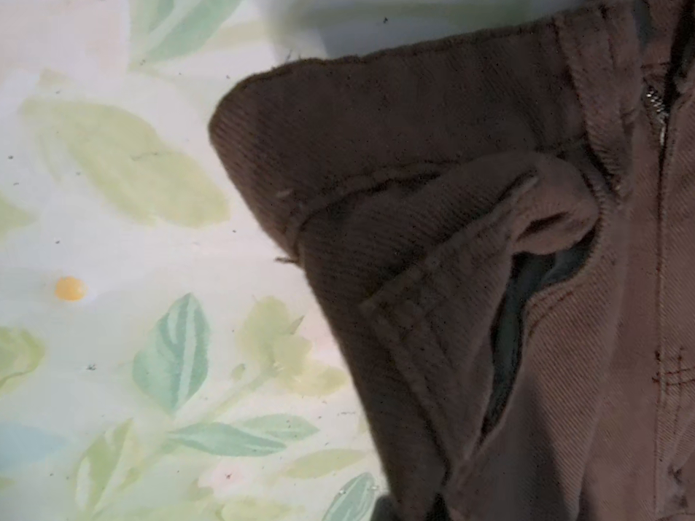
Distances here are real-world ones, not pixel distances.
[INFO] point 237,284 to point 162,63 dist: 7 cm
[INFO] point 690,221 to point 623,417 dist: 11 cm
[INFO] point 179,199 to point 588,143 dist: 13 cm
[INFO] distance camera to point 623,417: 24 cm
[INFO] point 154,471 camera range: 21 cm
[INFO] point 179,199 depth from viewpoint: 16 cm
